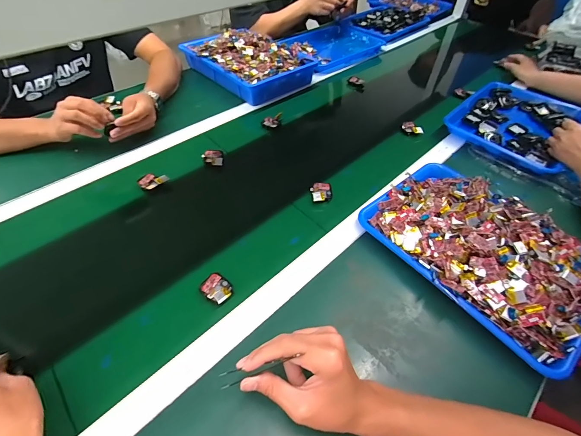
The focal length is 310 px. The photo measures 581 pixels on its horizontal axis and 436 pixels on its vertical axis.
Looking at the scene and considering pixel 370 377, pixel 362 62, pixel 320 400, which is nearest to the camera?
pixel 320 400

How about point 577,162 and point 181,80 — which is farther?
point 181,80

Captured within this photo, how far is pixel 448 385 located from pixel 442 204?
270 mm

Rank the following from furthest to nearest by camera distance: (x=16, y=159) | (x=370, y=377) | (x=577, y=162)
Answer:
(x=16, y=159), (x=577, y=162), (x=370, y=377)

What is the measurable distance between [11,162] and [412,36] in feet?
4.282

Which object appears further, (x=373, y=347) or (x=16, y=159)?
(x=16, y=159)

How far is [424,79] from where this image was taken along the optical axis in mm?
1591

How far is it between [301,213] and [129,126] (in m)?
0.408

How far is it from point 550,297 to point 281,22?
1119mm

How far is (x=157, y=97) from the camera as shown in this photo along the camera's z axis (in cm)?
73.8

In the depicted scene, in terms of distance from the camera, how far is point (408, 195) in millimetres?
547

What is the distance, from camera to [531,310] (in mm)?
393

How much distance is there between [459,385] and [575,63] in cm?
98.7

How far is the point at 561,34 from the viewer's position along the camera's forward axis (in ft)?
2.659

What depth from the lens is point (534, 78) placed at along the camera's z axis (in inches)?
35.08

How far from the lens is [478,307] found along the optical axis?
42.0cm

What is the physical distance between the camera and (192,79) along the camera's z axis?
89.5cm

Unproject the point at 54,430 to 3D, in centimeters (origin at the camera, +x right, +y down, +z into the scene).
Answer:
(-25.9, 23.3, 35.6)

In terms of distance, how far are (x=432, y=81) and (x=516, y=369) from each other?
1560 mm

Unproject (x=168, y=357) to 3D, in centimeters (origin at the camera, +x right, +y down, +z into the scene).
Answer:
(-16.1, 18.3, 42.0)

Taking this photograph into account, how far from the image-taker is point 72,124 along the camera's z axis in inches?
23.24

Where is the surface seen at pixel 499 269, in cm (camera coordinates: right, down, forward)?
(28.0, 6.8, 41.1)

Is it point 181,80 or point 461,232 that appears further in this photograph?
point 181,80
